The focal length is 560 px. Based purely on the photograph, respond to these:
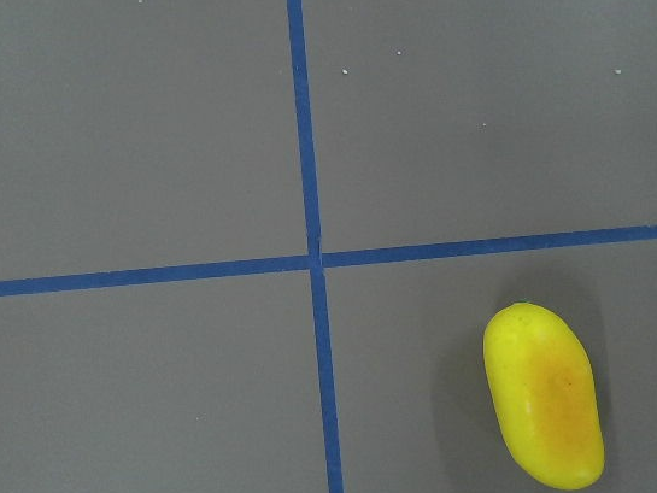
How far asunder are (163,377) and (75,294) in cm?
8.1

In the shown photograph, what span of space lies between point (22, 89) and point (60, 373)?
0.192 metres

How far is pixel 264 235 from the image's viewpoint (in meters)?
0.382

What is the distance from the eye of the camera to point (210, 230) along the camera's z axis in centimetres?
38.0

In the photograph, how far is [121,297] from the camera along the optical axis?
14.78 inches

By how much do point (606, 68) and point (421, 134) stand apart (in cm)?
14.0

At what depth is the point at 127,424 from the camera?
37.4 centimetres

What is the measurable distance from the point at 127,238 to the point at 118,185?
36mm

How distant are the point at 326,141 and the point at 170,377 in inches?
7.57

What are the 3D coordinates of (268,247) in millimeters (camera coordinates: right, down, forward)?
(-41, 1, 381)

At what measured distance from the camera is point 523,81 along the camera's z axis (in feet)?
1.289

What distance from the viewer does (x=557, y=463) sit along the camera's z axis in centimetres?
33.8

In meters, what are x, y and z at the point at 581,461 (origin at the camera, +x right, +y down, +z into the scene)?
(0.153, 0.130, 0.338)

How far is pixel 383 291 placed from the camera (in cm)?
38.5

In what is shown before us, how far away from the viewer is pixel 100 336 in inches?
14.73

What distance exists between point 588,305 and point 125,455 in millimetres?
334

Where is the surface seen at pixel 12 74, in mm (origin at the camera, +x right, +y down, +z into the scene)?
(-213, -116, 374)

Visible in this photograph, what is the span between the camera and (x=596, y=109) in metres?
0.395
